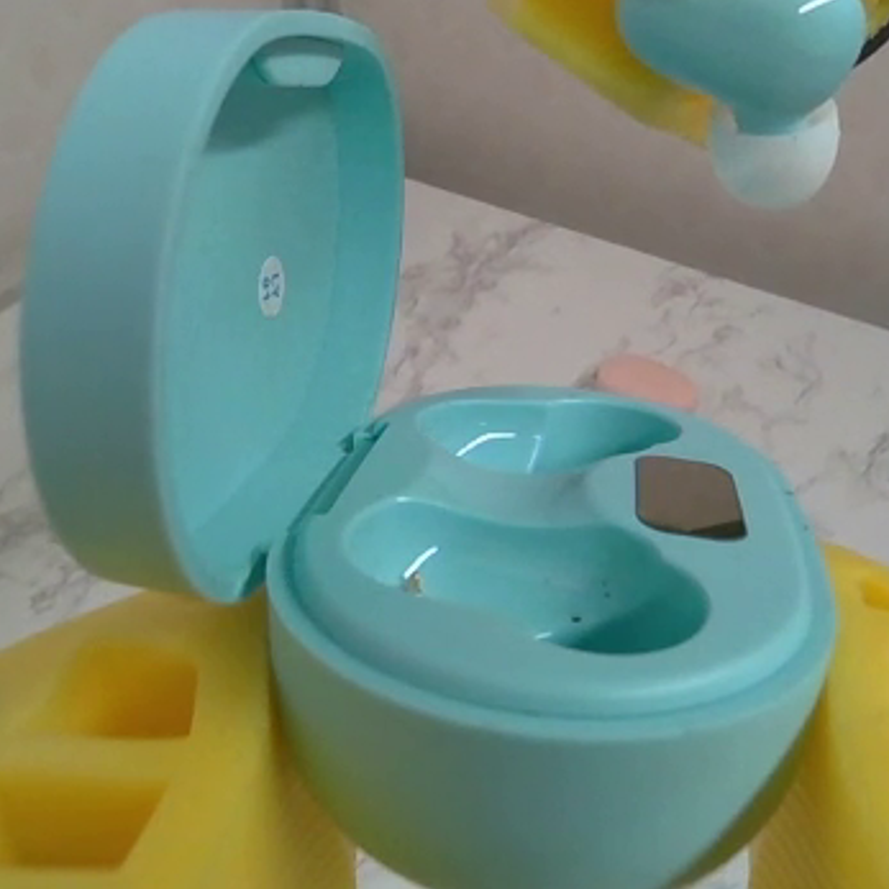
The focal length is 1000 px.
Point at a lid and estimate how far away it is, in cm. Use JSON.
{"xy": [216, 242], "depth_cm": 7.6}
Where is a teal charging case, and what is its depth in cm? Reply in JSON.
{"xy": [552, 600], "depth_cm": 7.1}
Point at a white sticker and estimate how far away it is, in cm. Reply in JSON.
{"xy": [272, 280], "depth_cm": 8.8}
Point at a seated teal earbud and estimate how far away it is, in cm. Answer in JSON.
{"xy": [767, 32], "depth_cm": 8.0}
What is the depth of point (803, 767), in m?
0.064
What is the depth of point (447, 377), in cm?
59.7
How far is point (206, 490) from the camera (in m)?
0.072
